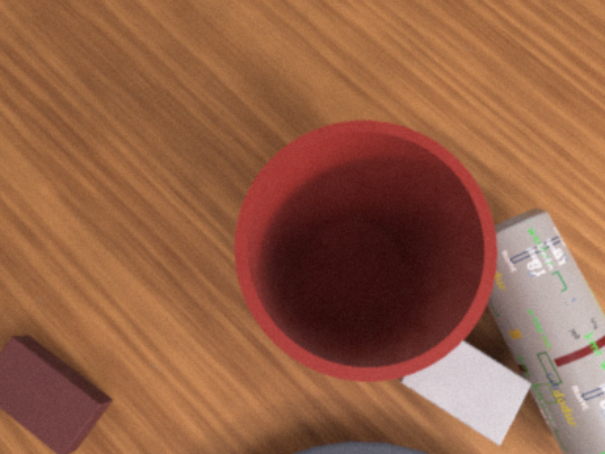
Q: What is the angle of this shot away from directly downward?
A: 11°
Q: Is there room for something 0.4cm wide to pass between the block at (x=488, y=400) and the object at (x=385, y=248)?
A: yes
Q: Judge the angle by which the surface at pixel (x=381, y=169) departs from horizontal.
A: 86°
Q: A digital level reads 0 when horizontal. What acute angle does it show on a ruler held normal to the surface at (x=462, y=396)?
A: 90°
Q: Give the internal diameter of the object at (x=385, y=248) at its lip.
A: 9.0cm
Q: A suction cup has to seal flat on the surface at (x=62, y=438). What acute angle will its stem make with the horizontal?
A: 90°
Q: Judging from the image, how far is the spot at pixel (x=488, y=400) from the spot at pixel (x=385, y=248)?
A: 10.1cm
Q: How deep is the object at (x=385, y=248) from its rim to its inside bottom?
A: 11.9cm
